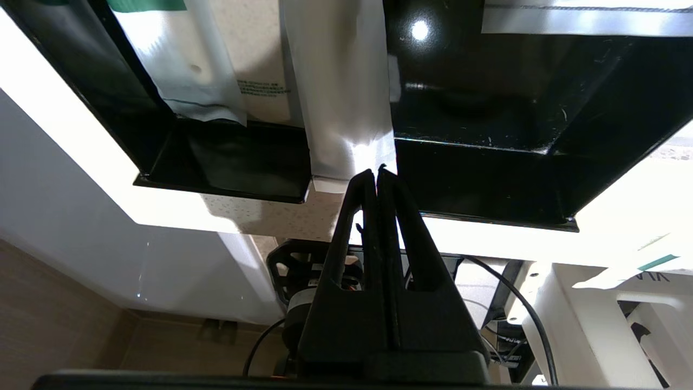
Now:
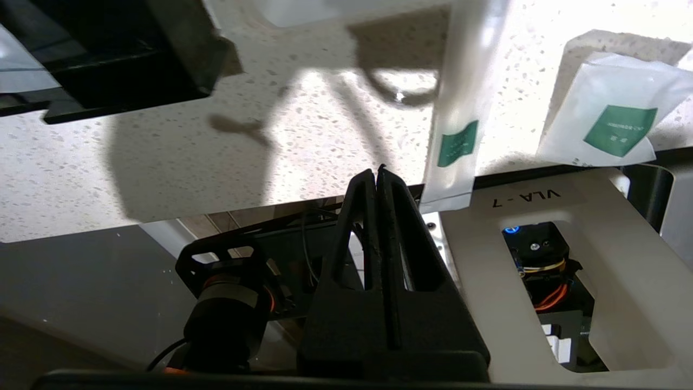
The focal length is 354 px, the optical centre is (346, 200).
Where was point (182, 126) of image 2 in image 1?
hidden
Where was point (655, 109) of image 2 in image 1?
out of view
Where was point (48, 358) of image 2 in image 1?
[33, 279]
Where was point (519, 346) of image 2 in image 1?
out of view
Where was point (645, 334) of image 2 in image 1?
out of view
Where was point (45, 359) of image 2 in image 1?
[30, 280]
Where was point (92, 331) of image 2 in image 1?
[82, 260]
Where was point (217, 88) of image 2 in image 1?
hidden
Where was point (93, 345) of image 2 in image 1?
[80, 272]
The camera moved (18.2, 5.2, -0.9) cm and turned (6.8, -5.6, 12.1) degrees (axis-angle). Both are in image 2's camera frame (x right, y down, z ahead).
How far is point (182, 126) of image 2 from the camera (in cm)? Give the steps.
Match in image 1: hidden, so can't triangulate
Estimated depth: about 23.9 cm
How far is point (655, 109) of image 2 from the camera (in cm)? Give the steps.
Match in image 1: out of view, so can't triangulate
Estimated depth: about 18.5 cm
